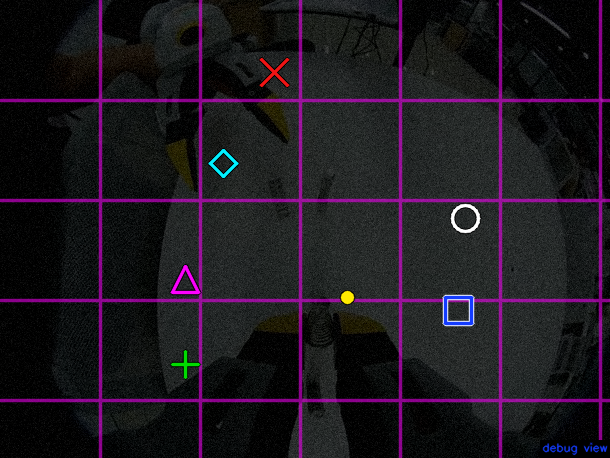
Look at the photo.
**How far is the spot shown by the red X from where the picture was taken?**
About 31.2cm

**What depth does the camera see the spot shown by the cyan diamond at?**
About 24.6cm

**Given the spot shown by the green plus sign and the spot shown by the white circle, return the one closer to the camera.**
The spot shown by the green plus sign

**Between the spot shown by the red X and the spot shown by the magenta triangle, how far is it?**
About 39.6cm

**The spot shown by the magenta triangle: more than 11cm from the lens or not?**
Yes

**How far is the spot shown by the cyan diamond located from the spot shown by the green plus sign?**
About 26.9cm

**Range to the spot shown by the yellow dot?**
About 21.0cm

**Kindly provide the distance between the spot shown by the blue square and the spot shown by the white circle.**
About 14.0cm

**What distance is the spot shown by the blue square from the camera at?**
About 21.1cm

